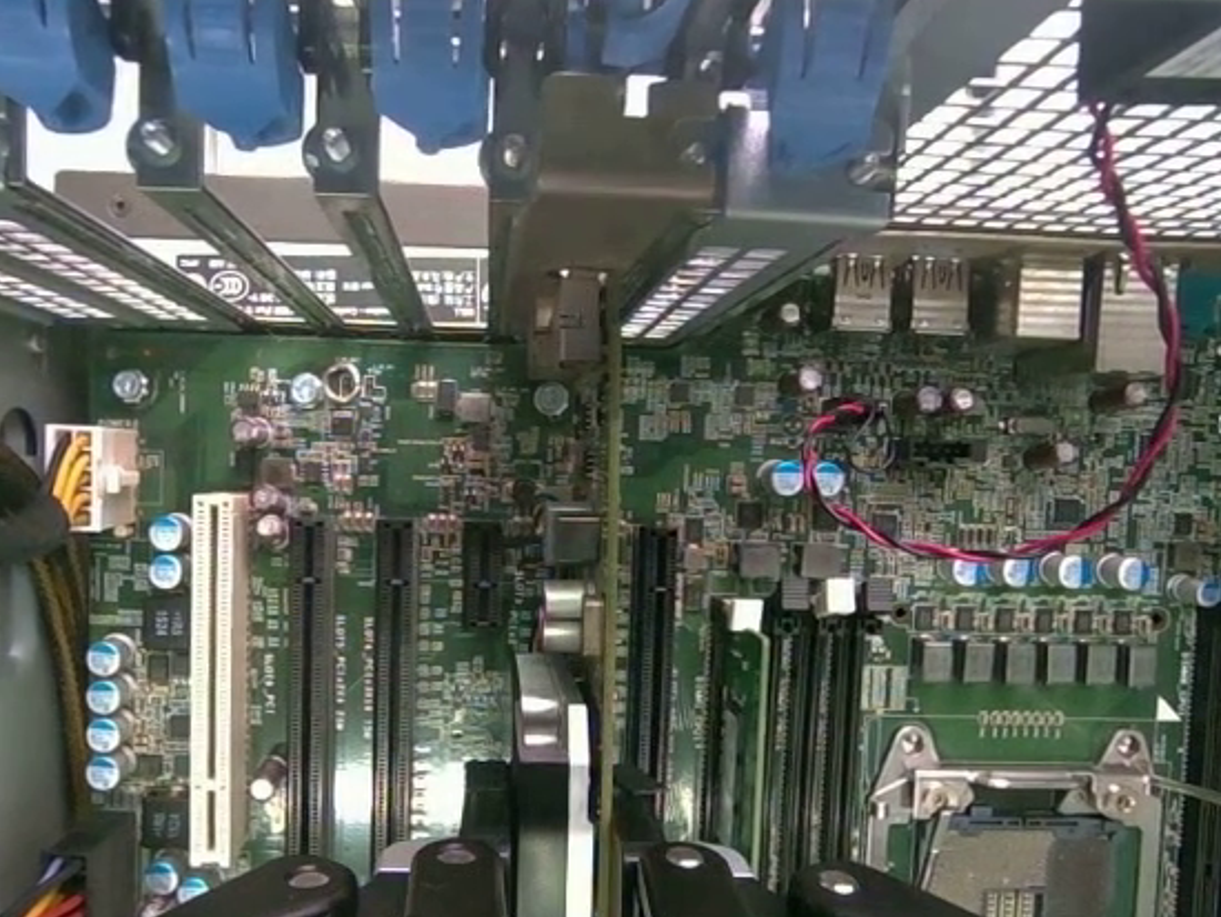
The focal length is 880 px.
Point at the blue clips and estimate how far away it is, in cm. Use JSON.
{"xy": [229, 58], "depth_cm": 8.6}
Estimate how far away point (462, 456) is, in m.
0.211
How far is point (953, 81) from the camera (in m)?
0.105
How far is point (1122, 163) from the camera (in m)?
0.132
